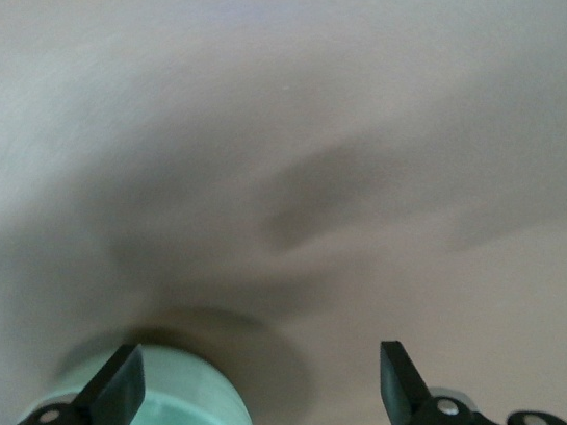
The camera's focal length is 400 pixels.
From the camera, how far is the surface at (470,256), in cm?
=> 21.0 centimetres
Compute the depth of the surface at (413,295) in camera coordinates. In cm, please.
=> 22.4 centimetres
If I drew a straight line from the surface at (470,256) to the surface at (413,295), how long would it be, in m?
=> 0.037 metres
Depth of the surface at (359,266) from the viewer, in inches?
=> 8.6 inches
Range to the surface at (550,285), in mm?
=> 216 millimetres
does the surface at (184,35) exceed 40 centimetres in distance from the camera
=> No
